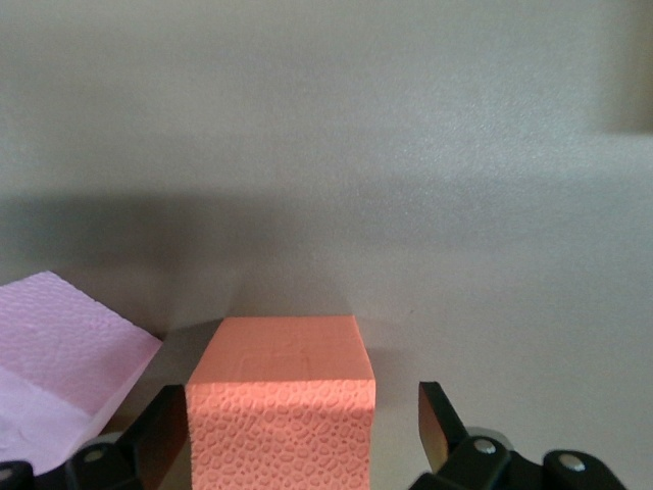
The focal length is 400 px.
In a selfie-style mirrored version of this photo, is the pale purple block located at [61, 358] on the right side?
yes
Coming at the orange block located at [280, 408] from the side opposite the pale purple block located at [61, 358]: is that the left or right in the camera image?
right
